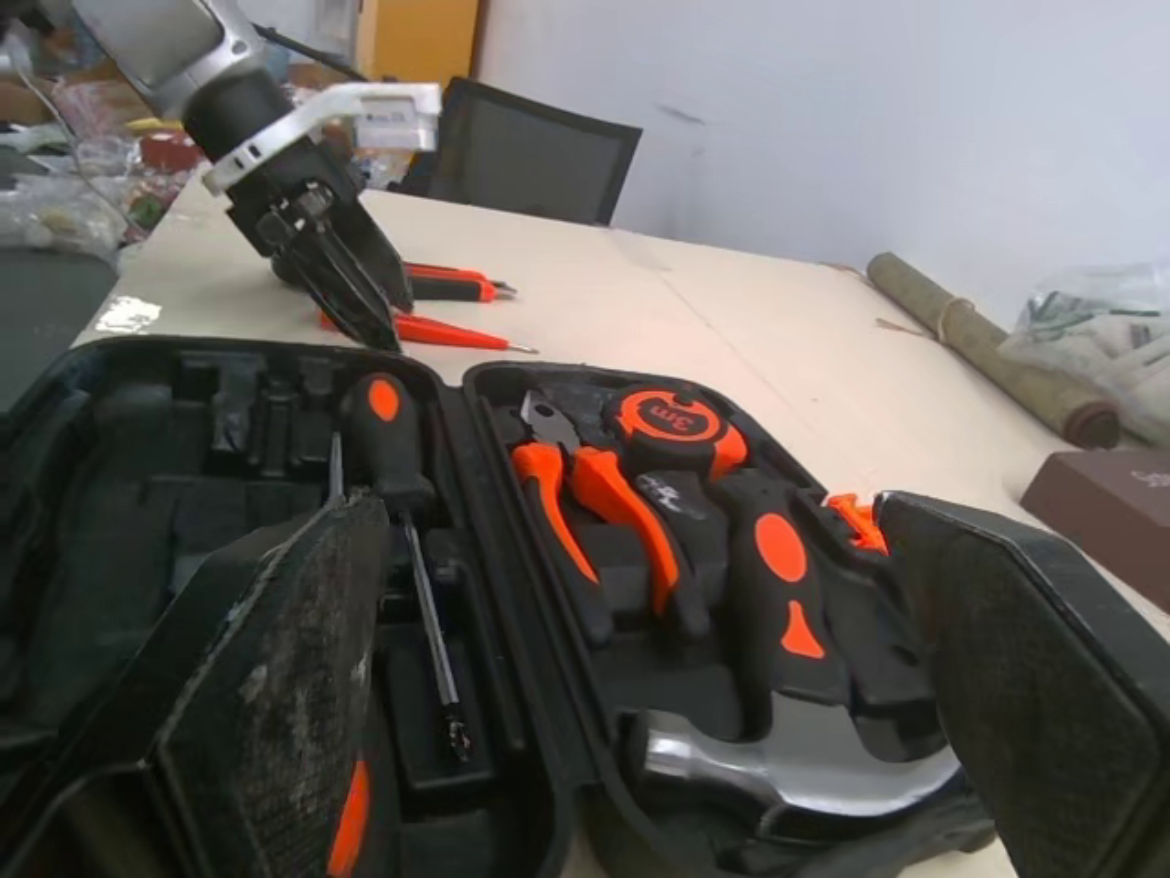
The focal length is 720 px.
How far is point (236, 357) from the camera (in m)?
0.294
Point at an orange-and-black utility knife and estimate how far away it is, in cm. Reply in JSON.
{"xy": [668, 428], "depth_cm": 31.6}
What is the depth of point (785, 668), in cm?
20.6
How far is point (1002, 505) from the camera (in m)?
0.407
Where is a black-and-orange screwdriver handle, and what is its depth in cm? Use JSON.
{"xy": [538, 461], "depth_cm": 27.5}
